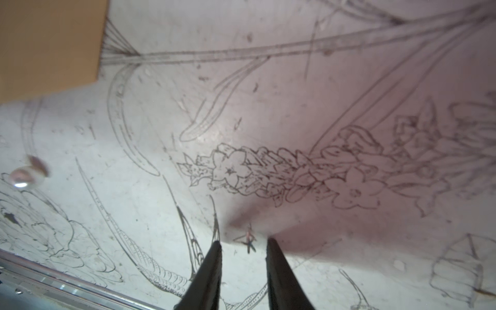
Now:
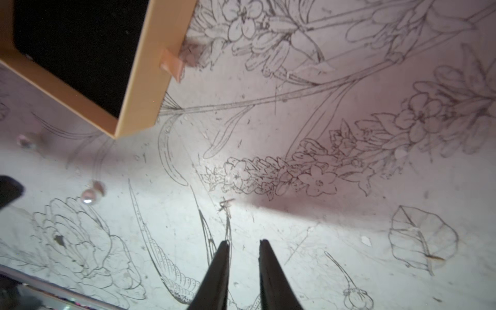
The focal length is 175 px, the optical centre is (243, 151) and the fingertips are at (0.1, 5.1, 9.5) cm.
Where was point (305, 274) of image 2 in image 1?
[309, 286]
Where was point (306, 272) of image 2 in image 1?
[310, 284]
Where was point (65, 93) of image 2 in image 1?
out of view
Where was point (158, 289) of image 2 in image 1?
[135, 276]
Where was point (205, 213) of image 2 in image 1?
[186, 211]
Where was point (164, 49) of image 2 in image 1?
out of view
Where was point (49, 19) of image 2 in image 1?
out of view
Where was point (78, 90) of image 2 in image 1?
out of view
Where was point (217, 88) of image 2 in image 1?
[202, 17]
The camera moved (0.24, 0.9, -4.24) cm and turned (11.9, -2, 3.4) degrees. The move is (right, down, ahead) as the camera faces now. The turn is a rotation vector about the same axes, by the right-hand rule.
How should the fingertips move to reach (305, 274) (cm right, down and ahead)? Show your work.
Same point in image 1: (309, 286)
Lens distortion: small
Without the rotation = (309, 286) rotated by (-11.9, 2, -3.4) degrees = (343, 354)
Shift in y = 354 - 274 = 80 px
Pixels from centre = 354 - 151 = 203 px
Depth = (focal length * move down - pixels from centre * move ahead) / shift = (175 * 0.9 - 203 * (-4.24)) / 80 = (157.5 - (-860.72)) / 80 = 1018.22 / 80 = 12.7 cm
Right of the camera ≈ 4.6 cm
Down from the camera ≈ 8.3 cm
Offset = (right, down, depth) - fingertips = (4.6, 8.3, 12.7) - (0.1, 5.1, 9.5) = (4.5, 3.2, 3.2) cm
Between the fingers? no
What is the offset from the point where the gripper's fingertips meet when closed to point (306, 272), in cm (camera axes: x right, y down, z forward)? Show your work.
Same point in image 1: (310, 284)
Lens distortion: small
Without the rotation = (310, 284) rotated by (-11.9, 2, -3.4) degrees = (343, 351)
Shift in y = 351 - 272 = 79 px
Pixels from centre = 351 - 151 = 200 px
Depth = (focal length * move down - pixels from centre * move ahead) / shift = (175 * 0.9 - 200 * (-4.24)) / 79 = (157.5 - (-848)) / 79 = 1005.5 / 79 = 12.7 cm
Right of the camera ≈ 4.6 cm
Down from the camera ≈ 8.2 cm
Offset = (right, down, depth) - fingertips = (4.6, 8.2, 12.7) - (0.1, 5.1, 9.5) = (4.5, 3.1, 3.2) cm
Between the fingers? no
